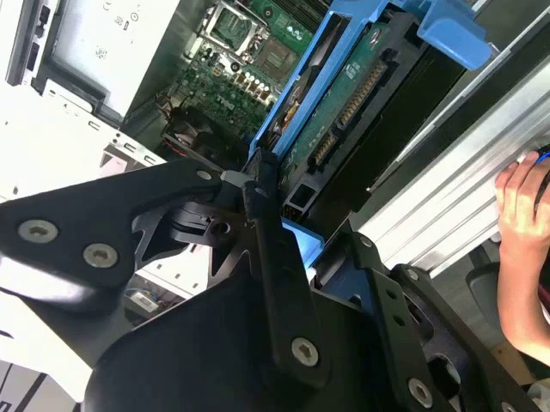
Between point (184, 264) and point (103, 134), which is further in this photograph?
point (184, 264)

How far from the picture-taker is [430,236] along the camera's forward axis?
22.57 inches

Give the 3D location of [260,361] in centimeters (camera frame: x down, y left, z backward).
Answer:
(2.9, 0.2, -6.3)

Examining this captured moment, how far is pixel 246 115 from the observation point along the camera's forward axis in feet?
1.52

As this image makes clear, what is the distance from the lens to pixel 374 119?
0.11 metres

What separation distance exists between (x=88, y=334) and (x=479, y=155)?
55.0 centimetres

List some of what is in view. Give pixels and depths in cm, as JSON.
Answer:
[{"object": "disk", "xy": [352, 93], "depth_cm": 11.1}]

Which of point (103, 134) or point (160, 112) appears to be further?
point (160, 112)

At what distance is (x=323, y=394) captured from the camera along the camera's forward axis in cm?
6.3

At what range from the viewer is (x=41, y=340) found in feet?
0.20

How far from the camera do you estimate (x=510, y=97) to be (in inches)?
17.48

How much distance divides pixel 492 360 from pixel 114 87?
1.119 feet

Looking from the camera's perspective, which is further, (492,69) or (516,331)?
(516,331)

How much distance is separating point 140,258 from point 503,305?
736 mm

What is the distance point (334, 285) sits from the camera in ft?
0.39

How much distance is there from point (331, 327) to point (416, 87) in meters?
0.08

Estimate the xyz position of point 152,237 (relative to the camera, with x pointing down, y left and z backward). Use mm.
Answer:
(10, 35, -99)

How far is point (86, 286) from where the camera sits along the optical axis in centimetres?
6.2
